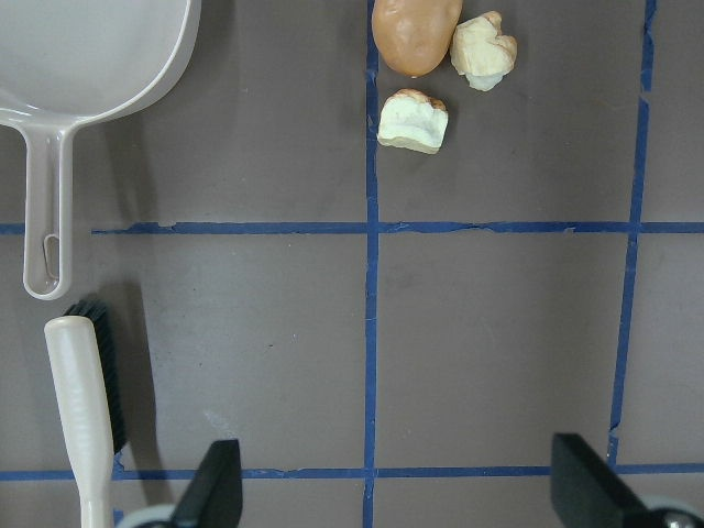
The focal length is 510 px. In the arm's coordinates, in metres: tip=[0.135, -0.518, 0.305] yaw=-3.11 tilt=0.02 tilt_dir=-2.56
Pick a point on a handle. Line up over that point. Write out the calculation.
Handle: pixel (74, 358)
Going straight down, the gripper lands at: (361, 294)
Gap right in the image ≈ -0.236 m
Gap up in the image ≈ -0.038 m
Image right, in the arm's axes = (cos(yaw), sin(yaw)) = (cos(-3.11), sin(-3.11)) = (-1.000, -0.032)
Image up, in the arm's axes = (-sin(yaw), cos(yaw)) = (0.032, -1.000)
Move = gap right × image right + gap up × image up = -0.236 × (-1.000, -0.032) + (-0.038) × (0.032, -1.000) = (0.235, 0.046) m
Goal = tip + move = (0.135, -0.518) + (0.235, 0.046) = (0.370, -0.472) m
Length of the move = √(0.235² + 0.046²) = 0.239 m
Lined up already (within 0.02 m)? 0.239 ≥ 0.02, so no
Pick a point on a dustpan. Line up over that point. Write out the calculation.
Dustpan: pixel (84, 63)
Going straight down, the gripper lands at: (361, 294)
Gap right in the image ≈ -0.230 m
Gap up in the image ≈ 0.206 m
Image right, in the arm's axes = (cos(yaw), sin(yaw)) = (cos(-3.11), sin(-3.11)) = (-1.000, -0.032)
Image up, in the arm's axes = (-sin(yaw), cos(yaw)) = (0.032, -1.000)
Move = gap right × image right + gap up × image up = -0.230 × (-1.000, -0.032) + 0.206 × (0.032, -1.000) = (0.237, -0.199) m
Goal = tip + move = (0.135, -0.518) + (0.237, -0.199) = (0.372, -0.717) m
Length of the move = √(0.237² + (-0.199)²) = 0.309 m
Lined up already (within 0.02 m)? 0.309 ≥ 0.02, so no
